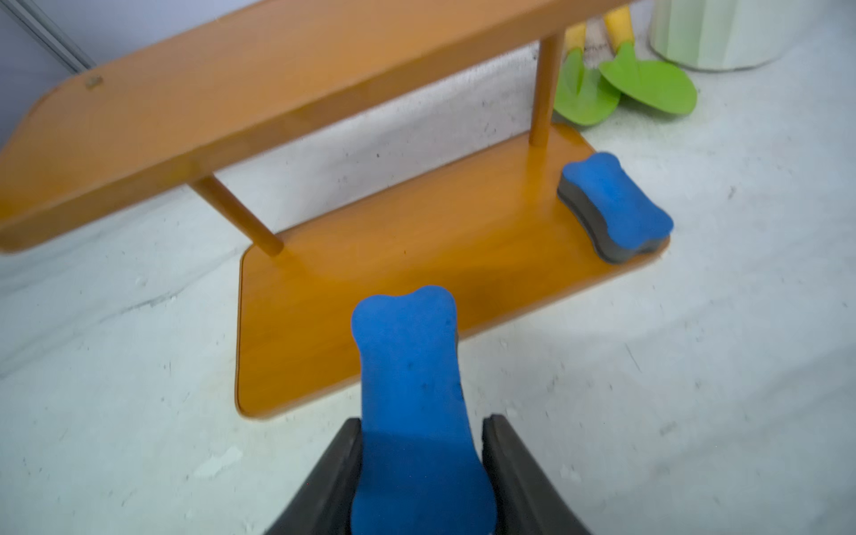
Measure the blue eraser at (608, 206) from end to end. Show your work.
Real size ≈ 7.2 cm
Opposite edges: (569, 163), (649, 251)
Size in pixels = √((649 - 569)² + (251 - 163)²) = 119 px
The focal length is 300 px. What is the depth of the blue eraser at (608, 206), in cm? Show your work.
Distance from the camera = focal length × real size / size in pixels = 300 × 7.2 / 119 = 18.2 cm
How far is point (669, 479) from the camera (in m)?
0.143
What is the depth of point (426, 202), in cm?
24.4
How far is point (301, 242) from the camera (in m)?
0.250
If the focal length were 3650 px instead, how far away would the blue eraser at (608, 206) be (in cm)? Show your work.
Distance from the camera = focal length × real size / size in pixels = 3650 × 7.2 / 119 = 220.8 cm
